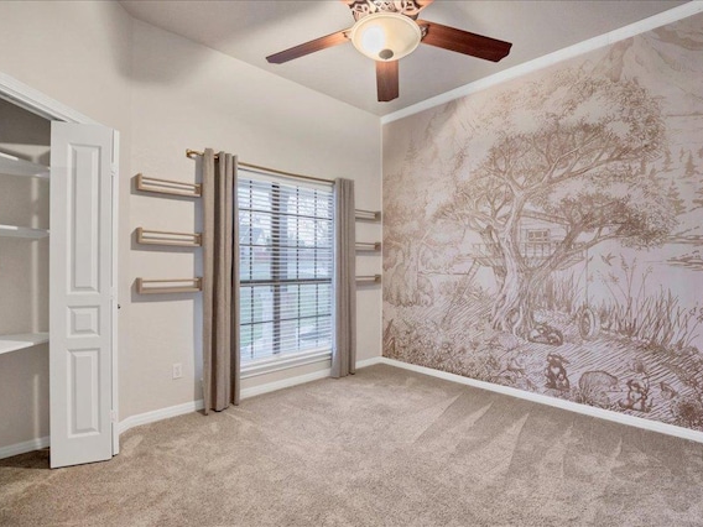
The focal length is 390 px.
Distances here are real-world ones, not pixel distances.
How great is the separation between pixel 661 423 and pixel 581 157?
207 centimetres

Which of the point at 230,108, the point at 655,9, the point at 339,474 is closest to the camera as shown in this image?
the point at 339,474

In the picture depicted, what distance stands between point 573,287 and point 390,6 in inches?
98.4

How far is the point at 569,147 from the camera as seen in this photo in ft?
10.4

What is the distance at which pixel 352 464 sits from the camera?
235 centimetres

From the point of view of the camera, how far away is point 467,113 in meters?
3.89

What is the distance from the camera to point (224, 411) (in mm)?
3191

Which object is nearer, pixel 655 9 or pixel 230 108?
pixel 655 9

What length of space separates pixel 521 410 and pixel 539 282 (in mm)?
1087

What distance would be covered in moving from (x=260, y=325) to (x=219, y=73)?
7.36 feet

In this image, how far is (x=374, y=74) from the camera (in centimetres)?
367

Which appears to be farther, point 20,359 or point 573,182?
point 573,182

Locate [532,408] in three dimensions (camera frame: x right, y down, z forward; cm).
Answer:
(151, 121, 321)

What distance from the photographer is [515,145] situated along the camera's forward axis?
3.53m

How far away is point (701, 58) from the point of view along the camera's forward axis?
101 inches

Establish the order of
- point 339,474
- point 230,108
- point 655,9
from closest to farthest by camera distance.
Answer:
point 339,474
point 655,9
point 230,108

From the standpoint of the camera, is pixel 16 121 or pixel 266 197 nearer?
pixel 16 121

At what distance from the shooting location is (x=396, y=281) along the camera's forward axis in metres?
4.57

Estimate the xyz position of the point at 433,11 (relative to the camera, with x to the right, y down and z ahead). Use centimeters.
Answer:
(58, -176, 271)

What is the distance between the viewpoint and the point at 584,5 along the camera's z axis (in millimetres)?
2642

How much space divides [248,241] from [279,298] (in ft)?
2.11

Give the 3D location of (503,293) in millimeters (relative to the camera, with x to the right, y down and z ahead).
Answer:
(1424, 284, 3620)

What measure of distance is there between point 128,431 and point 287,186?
2.41m
